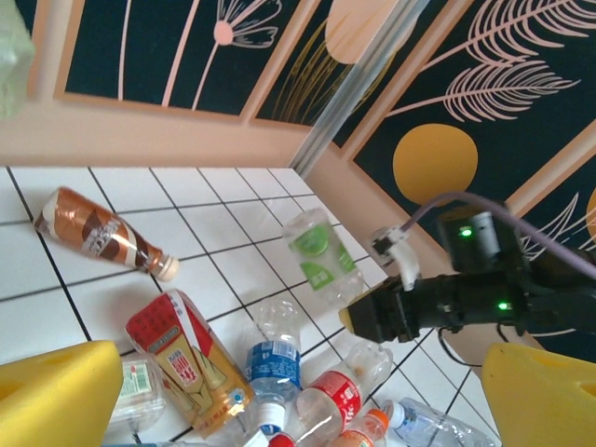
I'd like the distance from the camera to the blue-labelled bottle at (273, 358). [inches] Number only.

16.0

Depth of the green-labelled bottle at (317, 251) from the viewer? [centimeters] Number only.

46.8

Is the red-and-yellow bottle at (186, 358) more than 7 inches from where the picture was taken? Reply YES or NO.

YES.

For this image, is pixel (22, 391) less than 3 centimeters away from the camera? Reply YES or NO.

NO.

